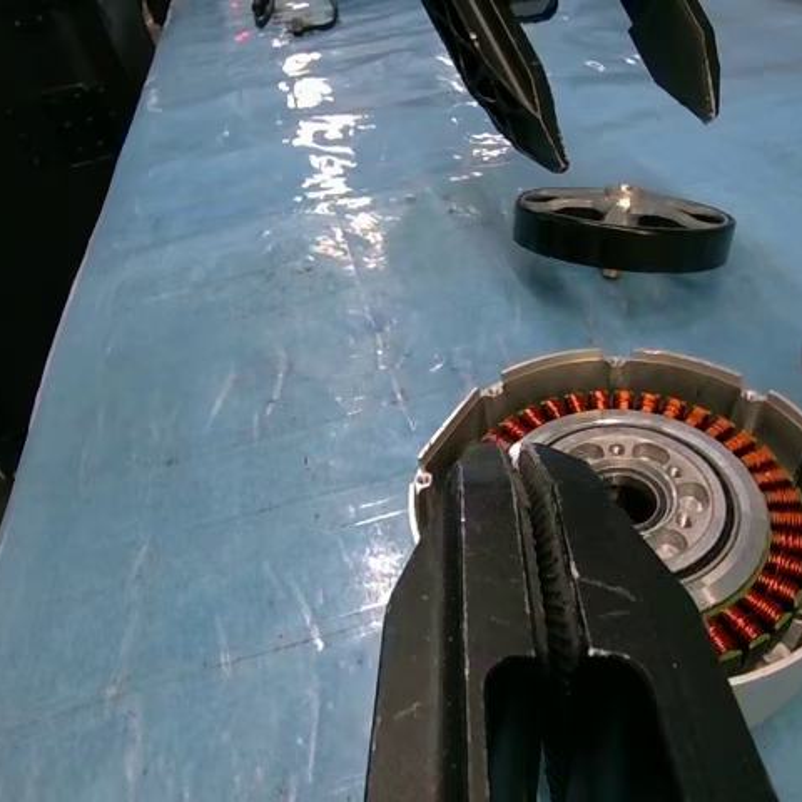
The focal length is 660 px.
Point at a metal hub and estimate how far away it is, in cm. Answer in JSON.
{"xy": [697, 505], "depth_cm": 14.6}
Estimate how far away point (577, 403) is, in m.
0.173
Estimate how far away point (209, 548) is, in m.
0.193
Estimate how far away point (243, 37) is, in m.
0.653
